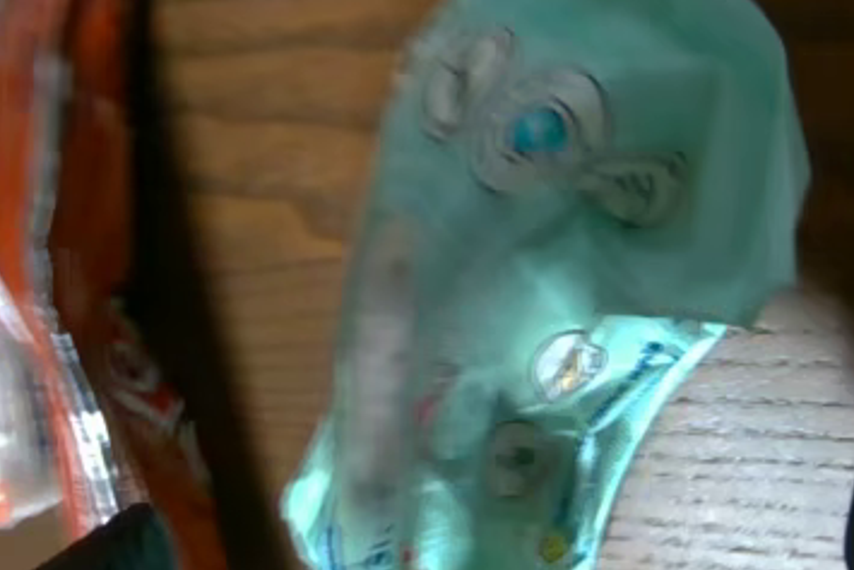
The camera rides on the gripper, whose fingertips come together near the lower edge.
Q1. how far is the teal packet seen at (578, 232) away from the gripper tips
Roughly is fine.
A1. 4 cm.

